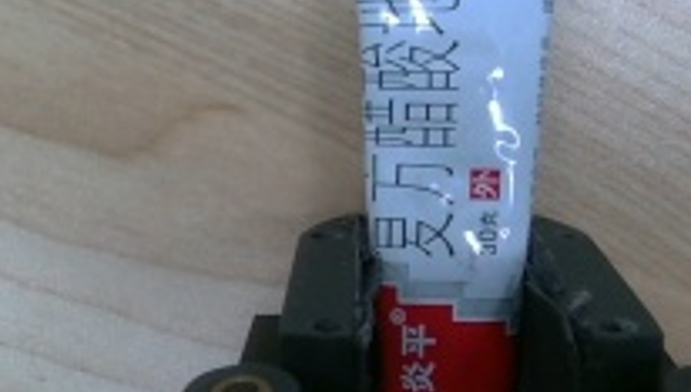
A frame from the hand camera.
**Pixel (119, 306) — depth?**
Around 111 mm.

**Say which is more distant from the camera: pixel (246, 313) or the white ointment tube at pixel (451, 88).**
Pixel (246, 313).

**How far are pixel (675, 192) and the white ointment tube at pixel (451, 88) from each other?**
Around 46 mm.

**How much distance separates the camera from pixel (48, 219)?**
Around 108 mm.

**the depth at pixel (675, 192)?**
Around 103 mm.

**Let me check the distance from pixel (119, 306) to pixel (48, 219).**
Around 16 mm.

